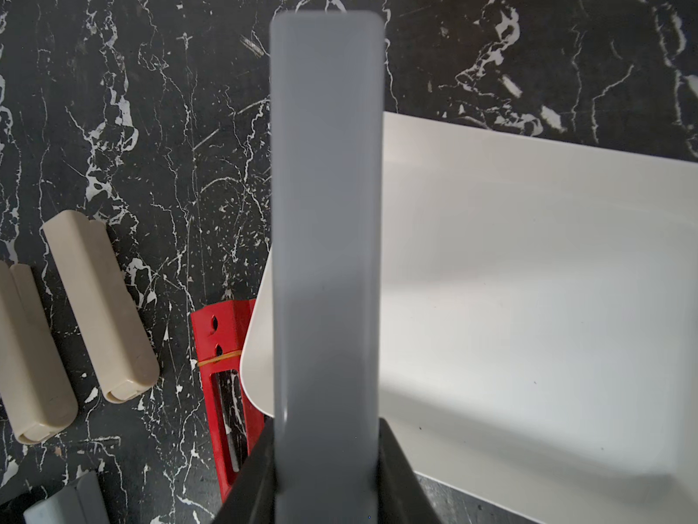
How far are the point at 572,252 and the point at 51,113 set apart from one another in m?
0.457

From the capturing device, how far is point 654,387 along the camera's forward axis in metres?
0.187

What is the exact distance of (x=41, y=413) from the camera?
0.206m

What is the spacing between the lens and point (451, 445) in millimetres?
189

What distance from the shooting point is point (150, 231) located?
0.242 meters

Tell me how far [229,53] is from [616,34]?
0.291m

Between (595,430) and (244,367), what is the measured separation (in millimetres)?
219

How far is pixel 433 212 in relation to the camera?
0.214 m

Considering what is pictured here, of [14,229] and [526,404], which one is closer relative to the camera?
[526,404]

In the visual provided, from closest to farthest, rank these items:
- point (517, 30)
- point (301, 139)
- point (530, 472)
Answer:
point (301, 139) → point (530, 472) → point (517, 30)

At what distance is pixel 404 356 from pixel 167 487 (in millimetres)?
205

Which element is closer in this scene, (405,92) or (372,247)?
(372,247)

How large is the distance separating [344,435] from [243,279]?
18.1 cm

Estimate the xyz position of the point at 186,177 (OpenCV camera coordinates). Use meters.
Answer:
(-0.140, -0.067, 0.243)

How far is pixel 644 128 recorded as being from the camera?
0.206 m

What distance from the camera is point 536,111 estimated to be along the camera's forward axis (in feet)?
0.705

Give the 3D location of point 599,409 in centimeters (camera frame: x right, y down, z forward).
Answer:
(15.3, 8.5, 18.9)

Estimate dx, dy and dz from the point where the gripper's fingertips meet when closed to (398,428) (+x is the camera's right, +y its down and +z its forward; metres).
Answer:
(0.037, 0.050, 0.100)

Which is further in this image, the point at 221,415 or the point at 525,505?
the point at 221,415

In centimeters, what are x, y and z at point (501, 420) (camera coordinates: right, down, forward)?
(9.8, 9.5, 19.5)

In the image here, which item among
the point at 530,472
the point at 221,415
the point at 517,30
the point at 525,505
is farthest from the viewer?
the point at 517,30

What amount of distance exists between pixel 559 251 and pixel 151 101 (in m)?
0.346

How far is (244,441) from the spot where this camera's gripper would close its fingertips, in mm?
143

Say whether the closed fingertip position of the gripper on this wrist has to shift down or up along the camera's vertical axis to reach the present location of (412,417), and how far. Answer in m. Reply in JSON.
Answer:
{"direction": "down", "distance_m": 0.046}

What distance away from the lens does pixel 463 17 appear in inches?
9.01

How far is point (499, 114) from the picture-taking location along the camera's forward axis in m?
0.218

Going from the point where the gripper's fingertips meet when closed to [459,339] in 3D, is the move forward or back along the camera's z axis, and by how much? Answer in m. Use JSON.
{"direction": "forward", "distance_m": 0.108}
